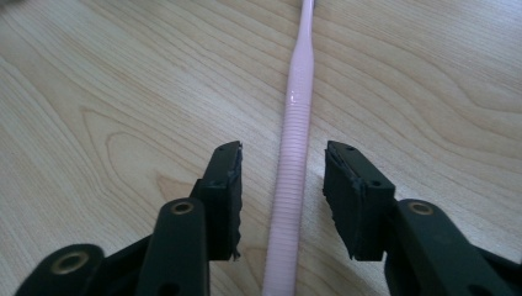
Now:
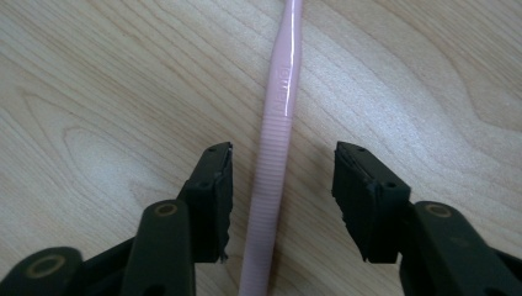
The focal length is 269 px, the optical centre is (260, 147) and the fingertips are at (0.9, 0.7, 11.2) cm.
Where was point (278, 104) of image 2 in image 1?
[298, 95]
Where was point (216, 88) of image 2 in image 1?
[243, 96]
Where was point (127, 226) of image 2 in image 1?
[148, 221]
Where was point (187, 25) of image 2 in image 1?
[223, 57]
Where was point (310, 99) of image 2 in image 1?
[324, 99]
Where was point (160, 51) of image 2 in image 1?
[200, 74]
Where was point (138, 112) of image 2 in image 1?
[176, 118]
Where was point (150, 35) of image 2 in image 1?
[194, 65]
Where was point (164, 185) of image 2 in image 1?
[191, 178]
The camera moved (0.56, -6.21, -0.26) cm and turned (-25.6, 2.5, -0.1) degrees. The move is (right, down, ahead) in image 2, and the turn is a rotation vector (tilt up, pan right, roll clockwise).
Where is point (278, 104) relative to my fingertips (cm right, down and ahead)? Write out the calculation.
In image 1: (298, 95)
Lens distortion: small
Without the rotation = (298, 95) rotated by (25.6, -2.5, 0.1) degrees = (293, -51)
Disparity in y = -51 - 104 = -155 px
Pixels from centre = -51 - 147 = -198 px
Depth = (focal length × move down - pixels from centre × move ahead) / disparity = (269 × (-6.21) - (-198) × (-0.26)) / (-155) = (-1670.49 - 51.48) / (-155) = -1721.97 / (-155) = 11.1 cm
Right of the camera = (x - centre x) × depth / focal length = (278 - 260) × 11.1 / 269 = 0.7 cm
Down from the camera = (y - centre y) × depth / focal length = (104 - 147) × 11.1 / 269 = -1.8 cm
From the fingertips = (right, down, depth) - fingertips = (0.7, -1.8, 11.1) - (0.9, 0.7, 11.2) = (-0.2, -2.5, -0.1) cm
Is that point where the fingertips would close? no
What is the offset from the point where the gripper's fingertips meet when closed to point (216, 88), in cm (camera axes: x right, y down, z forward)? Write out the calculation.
In image 1: (243, 96)
Lens distortion: small
Without the rotation = (243, 96) rotated by (25.6, -2.5, 0.1) degrees = (226, -52)
Disparity in y = -52 - 88 = -140 px
Pixels from centre = -52 - 147 = -199 px
Depth = (focal length × move down - pixels from centre × move ahead) / disparity = (269 × (-6.21) - (-199) × (-0.26)) / (-140) = (-1670.49 - 51.74) / (-140) = -1722.23 / (-140) = 12.3 cm
Right of the camera = (x - centre x) × depth / focal length = (216 - 260) × 12.3 / 269 = -2.0 cm
Down from the camera = (y - centre y) × depth / focal length = (88 - 147) × 12.3 / 269 = -2.7 cm
From the fingertips = (right, down, depth) - fingertips = (-2.0, -2.7, 12.3) - (0.9, 0.7, 11.2) = (-2.9, -3.4, 1.1) cm
Is that point where the fingertips would close? no
